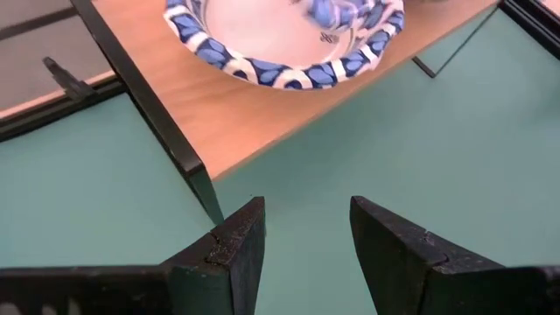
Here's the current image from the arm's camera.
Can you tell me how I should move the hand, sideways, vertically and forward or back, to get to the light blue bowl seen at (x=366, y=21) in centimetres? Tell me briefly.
Go 5.8 cm to the right, 8.4 cm up and 16.1 cm forward.
